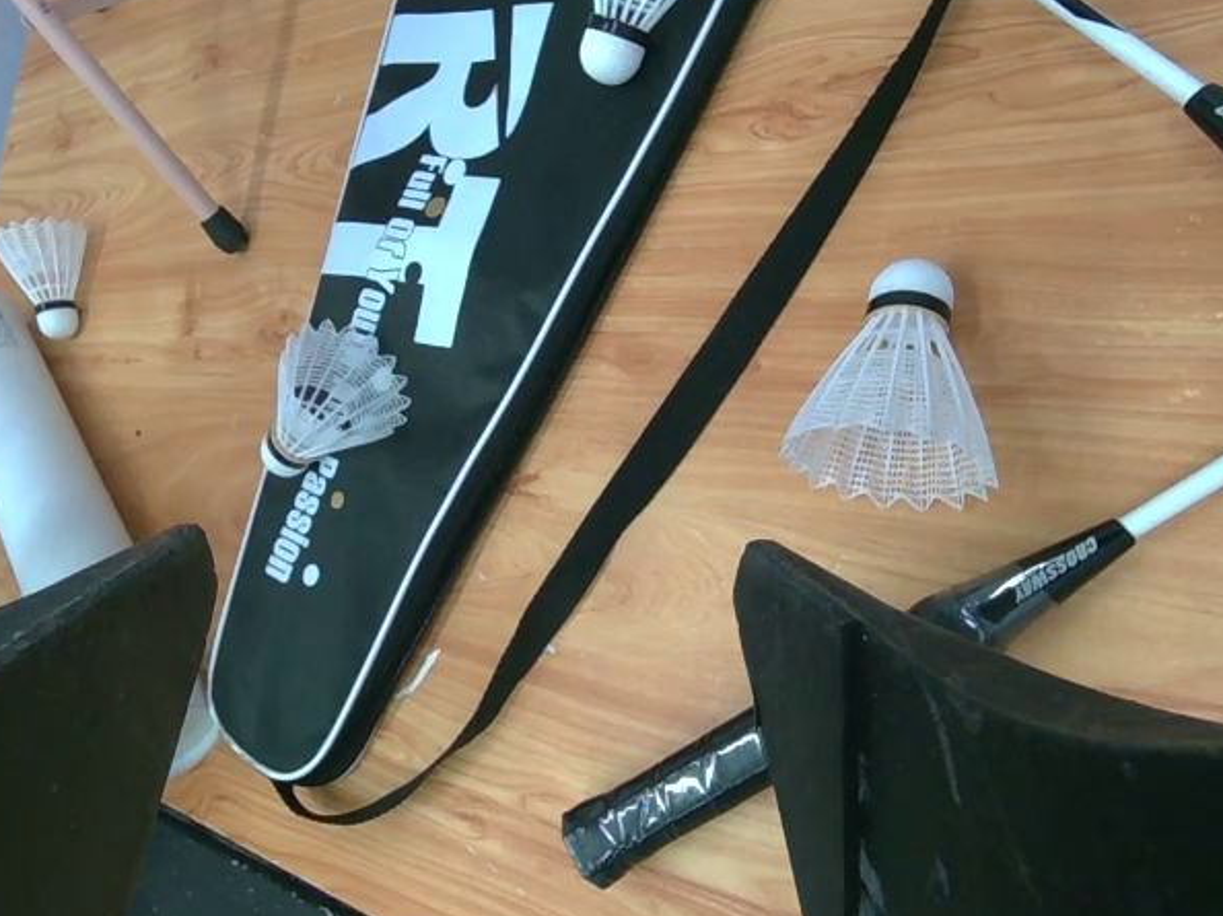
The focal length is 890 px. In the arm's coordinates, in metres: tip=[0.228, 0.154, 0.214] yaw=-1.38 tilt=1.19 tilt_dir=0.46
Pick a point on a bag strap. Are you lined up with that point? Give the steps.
Bag strap: pixel (760, 301)
Where the gripper would land, going straight down: (812, 600)
Gap right in the picture ≈ -0.009 m
Gap up in the picture ≈ 0.112 m
Picture right, in the arm's axes = (cos(yaw), sin(yaw)) = (cos(-1.38), sin(-1.38)) = (0.190, -0.982)
Picture up, in the arm's axes = (-sin(yaw), cos(yaw)) = (0.982, 0.190)
Move = gap right × picture right + gap up × picture up = -0.009 × (0.190, -0.982) + 0.112 × (0.982, 0.190) = (0.108, 0.030) m
New position = tip + move = (0.228, 0.154) + (0.108, 0.030) = (0.336, 0.184) m
Distance to move = √(0.108² + 0.030²) = 0.112 m
Lined up (within 0.02 m)? 0.112 ≥ 0.02, so no
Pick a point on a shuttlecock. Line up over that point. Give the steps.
Shuttlecock: pixel (888, 437)
Where the gripper would land, going straight down: (812, 600)
Gap right in the picture ≈ 0.040 m
Gap up in the picture ≈ 0.043 m
Picture right, in the arm's axes = (cos(yaw), sin(yaw)) = (cos(-1.38), sin(-1.38)) = (0.190, -0.982)
Picture up, in the arm's axes = (-sin(yaw), cos(yaw)) = (0.982, 0.190)
Move = gap right × picture right + gap up × picture up = 0.040 × (0.190, -0.982) + 0.043 × (0.982, 0.190) = (0.050, -0.031) m
New position = tip + move = (0.228, 0.154) + (0.050, -0.031) = (0.278, 0.123) m
Distance to move = √(0.050² + (-0.031)²) = 0.059 m
Lined up before the move (within 0.02 m)? 0.059 ≥ 0.02, so no
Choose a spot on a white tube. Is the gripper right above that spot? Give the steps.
White tube: pixel (56, 519)
Where the gripper would land, going straight down: (812, 600)
Gap right in the picture ≈ -0.407 m
Gap up in the picture ≈ 0.056 m
Picture right, in the arm's axes = (cos(yaw), sin(yaw)) = (cos(-1.38), sin(-1.38)) = (0.190, -0.982)
Picture up, in the arm's axes = (-sin(yaw), cos(yaw)) = (0.982, 0.190)
Move = gap right × picture right + gap up × picture up = -0.407 × (0.190, -0.982) + 0.056 × (0.982, 0.190) = (-0.022, 0.410) m
New position = tip + move = (0.228, 0.154) + (-0.022, 0.410) = (0.206, 0.564) m
Distance to move = √((-0.022)² + 0.410²) = 0.411 m
Lined up (within 0.02 m)? 0.411 ≥ 0.02, so no
